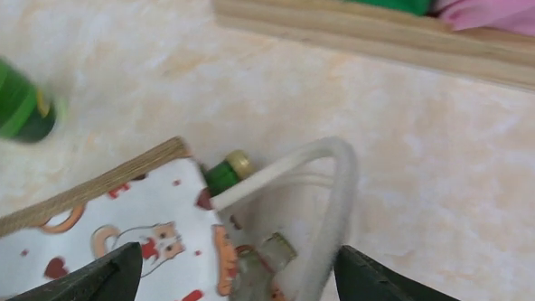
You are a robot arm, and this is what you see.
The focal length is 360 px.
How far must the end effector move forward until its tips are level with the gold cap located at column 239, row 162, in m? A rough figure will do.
About 0.14 m.

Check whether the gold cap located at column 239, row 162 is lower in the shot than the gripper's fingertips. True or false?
False.

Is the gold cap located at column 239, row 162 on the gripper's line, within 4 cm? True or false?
False.

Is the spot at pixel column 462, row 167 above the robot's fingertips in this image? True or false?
True.

